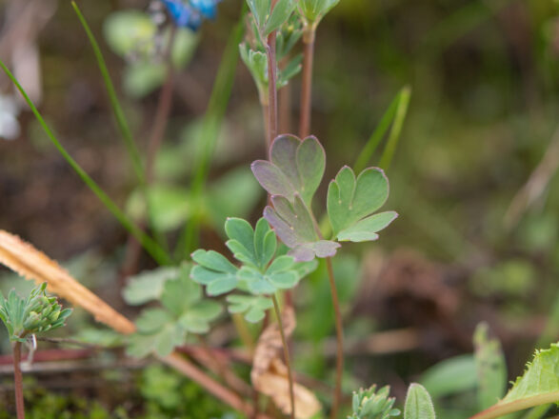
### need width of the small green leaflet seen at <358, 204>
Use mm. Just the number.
12

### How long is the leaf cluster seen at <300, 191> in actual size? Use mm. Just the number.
25

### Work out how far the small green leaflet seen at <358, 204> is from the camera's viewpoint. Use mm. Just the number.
179

